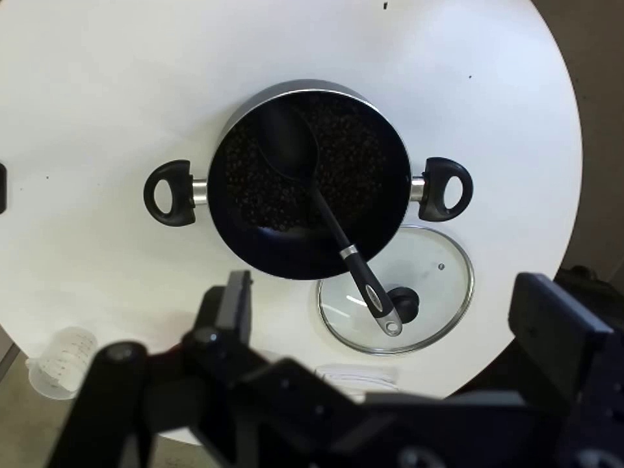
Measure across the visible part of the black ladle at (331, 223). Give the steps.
Physical size ~ 33.9 cm
Edges: (264, 102), (394, 335)
Apparent size = sqrt((394 - 264)**2 + (335 - 102)**2) = 267 px
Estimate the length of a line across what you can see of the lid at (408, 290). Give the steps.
Physical size ~ 24.3 cm
Edges: (337, 338), (464, 253)
Apparent size = sqrt((464 - 337)**2 + (338 - 253)**2) = 153 px
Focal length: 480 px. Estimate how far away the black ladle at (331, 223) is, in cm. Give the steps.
Distance = focal length * physical size / apparent size = 480 * 33.9 / 267 = 60.9 cm
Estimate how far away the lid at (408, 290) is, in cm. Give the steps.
Distance = focal length * physical size / apparent size = 480 * 24.3 / 153 = 76.2 cm
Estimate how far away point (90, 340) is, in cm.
77.8
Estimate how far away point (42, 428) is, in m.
1.99
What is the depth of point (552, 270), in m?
0.75
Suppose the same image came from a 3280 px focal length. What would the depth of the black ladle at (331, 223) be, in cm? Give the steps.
Distance = focal length * physical size / apparent size = 3280 * 33.9 / 267 = 416.4 cm
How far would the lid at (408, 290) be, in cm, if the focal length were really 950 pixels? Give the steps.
Distance = focal length * physical size / apparent size = 950 * 24.3 / 153 = 150.9 cm
